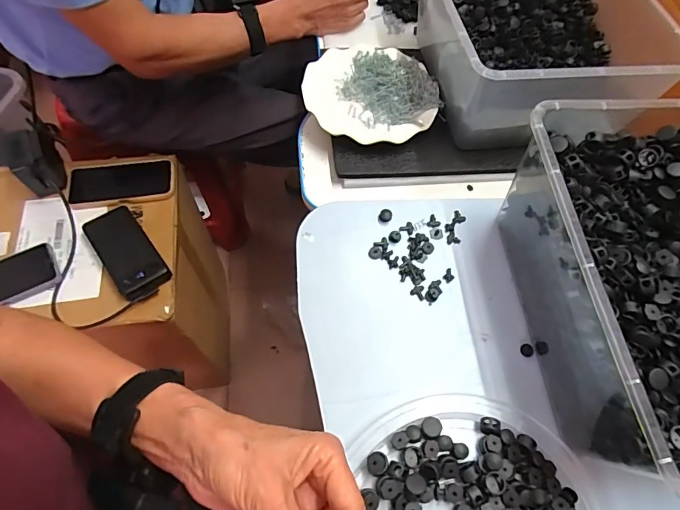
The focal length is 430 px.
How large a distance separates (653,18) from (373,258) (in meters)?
0.506

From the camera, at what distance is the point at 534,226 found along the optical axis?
44.4 centimetres

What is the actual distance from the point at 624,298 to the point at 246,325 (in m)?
0.938

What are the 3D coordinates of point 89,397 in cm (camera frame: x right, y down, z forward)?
(-16.7, 9.6, 30.6)

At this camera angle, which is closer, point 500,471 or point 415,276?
point 500,471

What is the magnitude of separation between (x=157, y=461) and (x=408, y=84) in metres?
0.517

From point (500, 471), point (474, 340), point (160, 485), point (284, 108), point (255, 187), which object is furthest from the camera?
point (255, 187)

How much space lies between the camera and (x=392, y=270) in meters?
0.428

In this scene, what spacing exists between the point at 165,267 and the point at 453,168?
0.451m

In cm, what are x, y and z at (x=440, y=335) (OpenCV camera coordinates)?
(9.6, 7.7, 40.4)

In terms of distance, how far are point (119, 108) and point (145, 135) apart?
55 mm

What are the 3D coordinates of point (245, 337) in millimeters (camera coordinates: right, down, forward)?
(-234, 209, 1115)

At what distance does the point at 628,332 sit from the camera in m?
0.316

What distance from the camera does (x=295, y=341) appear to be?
3.353ft

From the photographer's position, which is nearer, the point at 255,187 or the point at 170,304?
the point at 170,304

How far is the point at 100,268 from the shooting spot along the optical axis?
690 mm

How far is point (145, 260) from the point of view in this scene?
686mm

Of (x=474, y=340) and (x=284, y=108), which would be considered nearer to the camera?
(x=474, y=340)

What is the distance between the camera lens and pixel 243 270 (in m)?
1.209

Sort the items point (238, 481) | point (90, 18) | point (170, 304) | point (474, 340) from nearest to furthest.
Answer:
point (238, 481) < point (474, 340) < point (90, 18) < point (170, 304)

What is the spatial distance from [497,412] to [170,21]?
0.617m

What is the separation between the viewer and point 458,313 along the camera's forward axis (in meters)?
0.412

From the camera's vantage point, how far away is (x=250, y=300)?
1.155 metres
